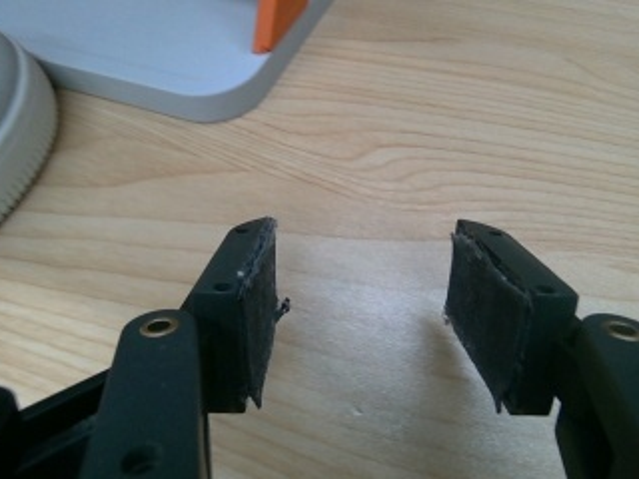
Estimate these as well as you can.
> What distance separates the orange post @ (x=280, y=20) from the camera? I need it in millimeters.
roughly 162 millimeters
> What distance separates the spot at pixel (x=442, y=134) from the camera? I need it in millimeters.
roughly 152 millimeters
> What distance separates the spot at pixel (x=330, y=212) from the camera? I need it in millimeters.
roughly 137 millimeters
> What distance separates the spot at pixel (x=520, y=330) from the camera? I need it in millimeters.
roughly 68 millimeters
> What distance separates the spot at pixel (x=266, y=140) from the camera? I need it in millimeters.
roughly 155 millimeters
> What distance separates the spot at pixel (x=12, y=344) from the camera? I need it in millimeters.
roughly 119 millimeters
